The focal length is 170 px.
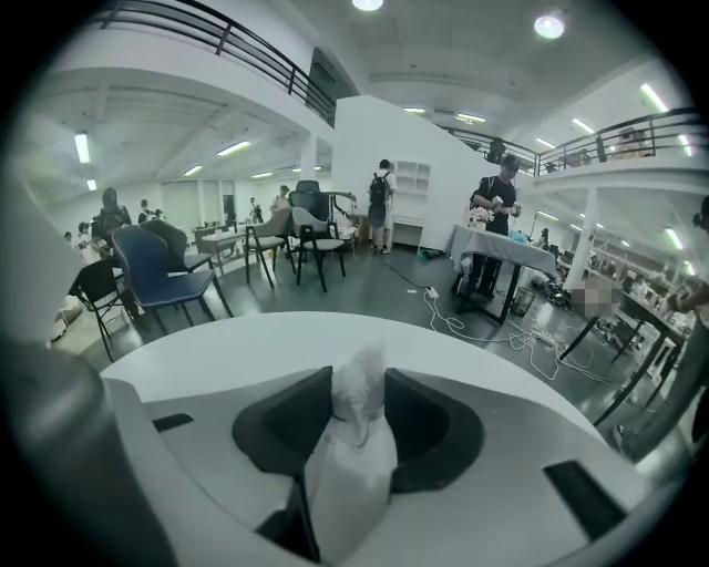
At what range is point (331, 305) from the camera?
1.499m

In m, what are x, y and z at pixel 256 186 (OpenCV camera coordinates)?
(-3.607, -3.466, 4.899)

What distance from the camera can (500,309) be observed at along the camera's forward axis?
1.604 metres

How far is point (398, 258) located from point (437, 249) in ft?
4.659

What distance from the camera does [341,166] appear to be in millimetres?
3633

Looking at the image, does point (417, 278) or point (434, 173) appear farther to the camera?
point (434, 173)

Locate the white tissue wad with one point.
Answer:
(357, 437)

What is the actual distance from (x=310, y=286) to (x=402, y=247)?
2930 millimetres

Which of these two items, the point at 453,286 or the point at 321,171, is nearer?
the point at 453,286

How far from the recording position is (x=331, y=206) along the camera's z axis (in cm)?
283.3

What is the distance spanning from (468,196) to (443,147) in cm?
123.3

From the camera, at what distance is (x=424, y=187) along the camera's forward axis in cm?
326.0

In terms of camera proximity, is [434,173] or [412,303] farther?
[434,173]

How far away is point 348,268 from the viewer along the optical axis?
2.381 meters

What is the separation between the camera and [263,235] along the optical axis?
57.12 inches

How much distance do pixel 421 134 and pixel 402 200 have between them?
64.18 inches

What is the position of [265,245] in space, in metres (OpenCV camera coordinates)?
(-0.949, -0.396, 1.559)

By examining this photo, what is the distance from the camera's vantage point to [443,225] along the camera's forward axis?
11.589 feet
